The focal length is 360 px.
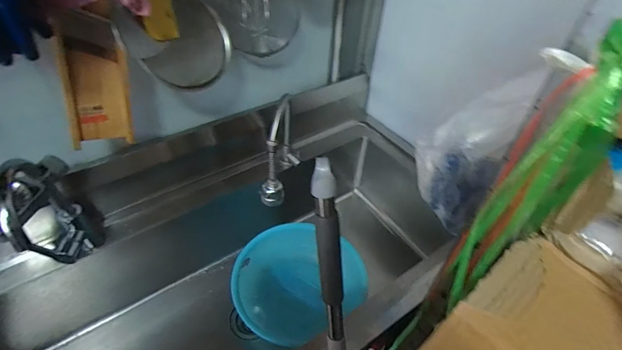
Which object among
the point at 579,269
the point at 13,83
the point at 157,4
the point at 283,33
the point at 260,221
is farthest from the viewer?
the point at 260,221

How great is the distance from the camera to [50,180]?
66.9 cm

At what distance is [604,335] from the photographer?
318 mm

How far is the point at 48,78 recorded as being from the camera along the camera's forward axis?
62.4 cm

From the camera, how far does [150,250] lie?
3.030ft

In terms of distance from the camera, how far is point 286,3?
0.78 m

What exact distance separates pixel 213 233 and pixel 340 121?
1.750ft

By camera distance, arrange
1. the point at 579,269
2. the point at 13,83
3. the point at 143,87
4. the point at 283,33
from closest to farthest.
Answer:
the point at 579,269, the point at 13,83, the point at 143,87, the point at 283,33

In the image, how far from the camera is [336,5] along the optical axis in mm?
962

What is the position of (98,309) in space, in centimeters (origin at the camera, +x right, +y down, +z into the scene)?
(-53.8, 34.2, 91.7)

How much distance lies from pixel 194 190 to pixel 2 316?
467mm

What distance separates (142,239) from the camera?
881mm

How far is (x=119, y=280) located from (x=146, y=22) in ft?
2.11

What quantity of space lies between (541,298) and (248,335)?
2.552 feet

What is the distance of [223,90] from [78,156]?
344 mm

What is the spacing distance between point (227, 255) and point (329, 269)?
645 millimetres

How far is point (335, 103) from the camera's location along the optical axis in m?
1.15

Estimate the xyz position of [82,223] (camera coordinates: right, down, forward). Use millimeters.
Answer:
(-499, 107, 788)

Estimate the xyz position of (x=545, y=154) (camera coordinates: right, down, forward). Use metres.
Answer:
(0.174, -0.015, 0.268)

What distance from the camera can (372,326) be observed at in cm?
74.5

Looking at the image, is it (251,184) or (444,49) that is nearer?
(444,49)

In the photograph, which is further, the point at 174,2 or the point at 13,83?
the point at 174,2

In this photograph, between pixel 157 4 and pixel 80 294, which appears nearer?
pixel 157 4
